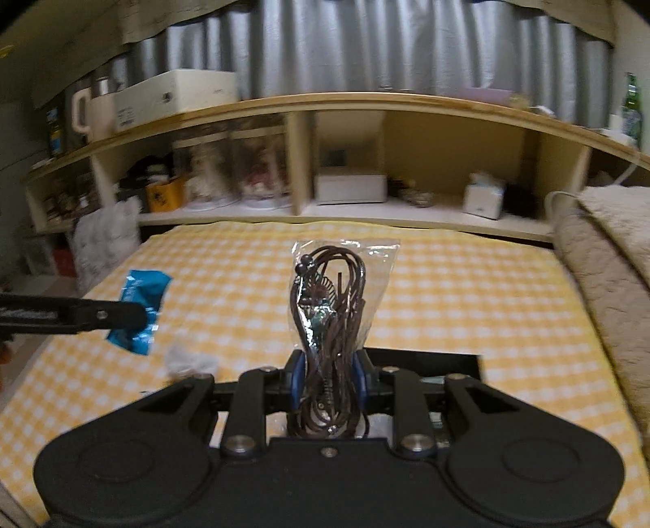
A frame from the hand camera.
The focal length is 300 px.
The real-world distance between the spot at pixel column 396, row 237 and the spot at pixel column 447, row 139 is approximately 38.5 centimetres.
From the look of it, the spot at pixel column 447, row 139 is 76.3 centimetres from the camera.
The distance from the camera to the spot at pixel column 185, row 234 comes out to 71.3 centimetres.
